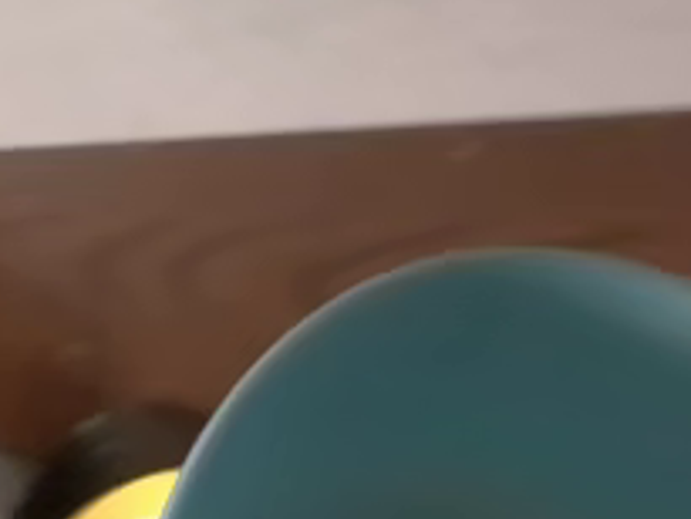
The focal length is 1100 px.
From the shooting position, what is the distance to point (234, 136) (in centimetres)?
71.5

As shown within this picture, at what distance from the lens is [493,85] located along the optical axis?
0.56 meters

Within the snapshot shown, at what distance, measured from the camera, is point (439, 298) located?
138 millimetres

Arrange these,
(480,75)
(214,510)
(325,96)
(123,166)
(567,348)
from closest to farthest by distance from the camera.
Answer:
1. (214,510)
2. (567,348)
3. (480,75)
4. (325,96)
5. (123,166)

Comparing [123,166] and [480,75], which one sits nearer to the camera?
[480,75]

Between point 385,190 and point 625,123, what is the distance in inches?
4.86

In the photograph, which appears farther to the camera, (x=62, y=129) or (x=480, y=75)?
(x=62, y=129)

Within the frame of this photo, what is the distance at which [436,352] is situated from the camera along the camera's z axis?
5.40 inches

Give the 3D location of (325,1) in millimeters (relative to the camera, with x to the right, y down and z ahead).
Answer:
(-12, -129, 559)

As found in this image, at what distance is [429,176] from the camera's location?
574 mm

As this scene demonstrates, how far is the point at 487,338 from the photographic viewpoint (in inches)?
5.52

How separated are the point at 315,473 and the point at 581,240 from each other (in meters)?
0.38

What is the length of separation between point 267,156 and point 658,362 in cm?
54.1

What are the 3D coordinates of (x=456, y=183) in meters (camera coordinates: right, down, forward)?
(0.051, -0.037, 0.560)

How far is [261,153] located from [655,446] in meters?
0.55

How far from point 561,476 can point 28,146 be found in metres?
0.83

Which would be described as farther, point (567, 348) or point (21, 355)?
point (21, 355)

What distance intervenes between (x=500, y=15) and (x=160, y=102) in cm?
28.8

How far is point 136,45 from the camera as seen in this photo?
67.8cm

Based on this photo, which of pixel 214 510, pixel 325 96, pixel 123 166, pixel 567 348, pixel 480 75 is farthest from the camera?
pixel 123 166

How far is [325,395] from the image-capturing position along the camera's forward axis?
12.8 cm

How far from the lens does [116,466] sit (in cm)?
56.1

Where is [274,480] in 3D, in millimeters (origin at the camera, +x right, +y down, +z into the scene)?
(-8, 25, 123)
